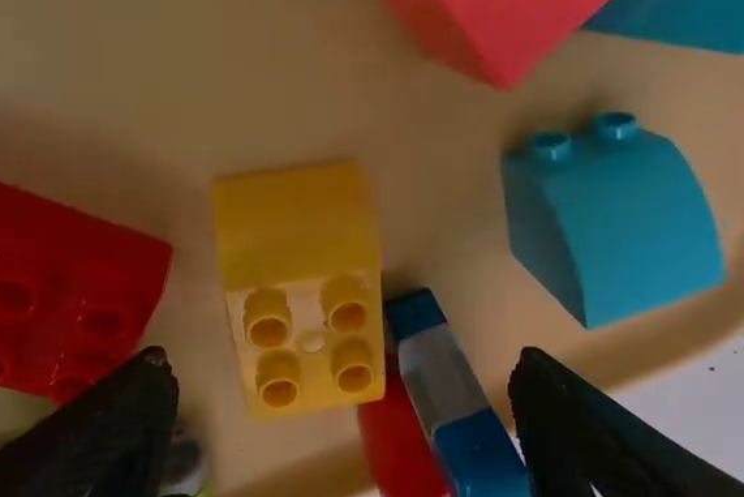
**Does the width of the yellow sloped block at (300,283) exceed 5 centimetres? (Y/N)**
N

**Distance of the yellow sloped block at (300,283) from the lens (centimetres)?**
9.9 centimetres from the camera.

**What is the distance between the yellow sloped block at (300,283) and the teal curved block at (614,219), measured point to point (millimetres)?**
Straight line: 66 millimetres.

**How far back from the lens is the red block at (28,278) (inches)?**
Looks like 3.6 inches.

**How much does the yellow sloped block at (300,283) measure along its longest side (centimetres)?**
Looks like 5.3 centimetres.

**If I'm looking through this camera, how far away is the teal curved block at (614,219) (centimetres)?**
10.4 centimetres from the camera.

